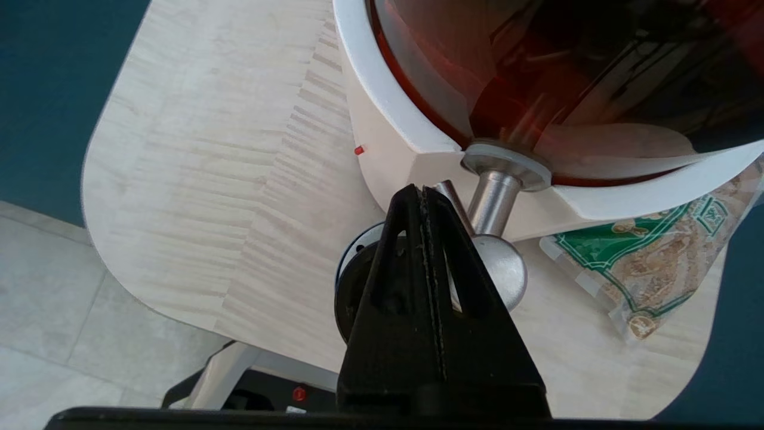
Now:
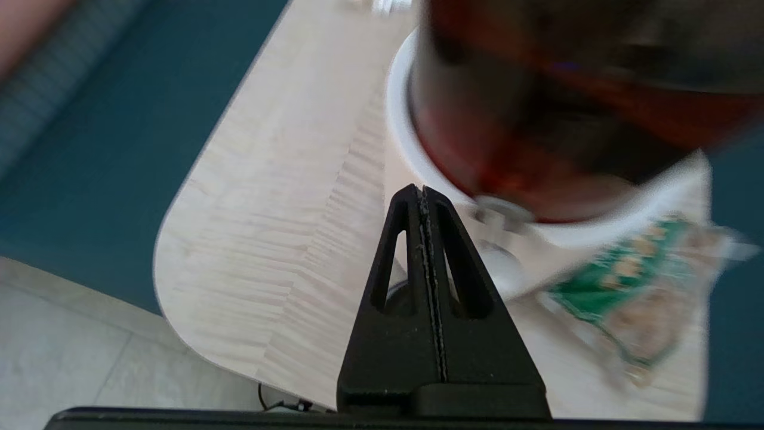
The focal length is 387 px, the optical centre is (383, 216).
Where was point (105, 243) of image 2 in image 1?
[49, 166]
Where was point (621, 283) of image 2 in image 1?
[637, 226]
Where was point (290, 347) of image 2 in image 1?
[252, 297]
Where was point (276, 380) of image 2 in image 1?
[237, 333]
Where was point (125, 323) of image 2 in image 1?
hidden
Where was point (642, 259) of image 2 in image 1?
hidden
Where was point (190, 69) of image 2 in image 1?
out of view
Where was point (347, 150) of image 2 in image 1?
[311, 54]
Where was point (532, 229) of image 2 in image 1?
[554, 192]
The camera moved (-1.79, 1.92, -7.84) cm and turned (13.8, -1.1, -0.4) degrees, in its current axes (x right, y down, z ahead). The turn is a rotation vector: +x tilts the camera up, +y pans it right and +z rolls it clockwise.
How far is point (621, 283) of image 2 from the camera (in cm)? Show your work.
In image 1: (637, 226)
Lens distortion: small
Corrected for the turn = (637, 226) rotated by (-13.8, 1.1, 0.4) degrees = (657, 324)
Parallax in y = 324 − 283 = 41 px
Pixels from centre = 324 − 216 = 108 px
Depth = (focal length × move down − pixels from centre × move ahead) ÷ parallax = (387 × 1.92 − 108 × (-7.84)) ÷ 41 = (743.04 − (-846.72)) ÷ 41 = 1589.76 ÷ 41 = 38.8 cm
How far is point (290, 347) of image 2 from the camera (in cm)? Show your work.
In image 1: (252, 297)
Lens distortion: small
Corrected for the turn = (252, 297) rotated by (-13.8, 1.1, 0.4) degrees = (249, 400)
Parallax in y = 400 − 347 = 53 px
Pixels from centre = 400 − 216 = 184 px
Depth = (focal length × move down − pixels from centre × move ahead) ÷ parallax = (387 × 1.92 − 184 × (-7.84)) ÷ 53 = (743.04 − (-1442.56)) ÷ 53 = 2185.6 ÷ 53 = 41.2 cm
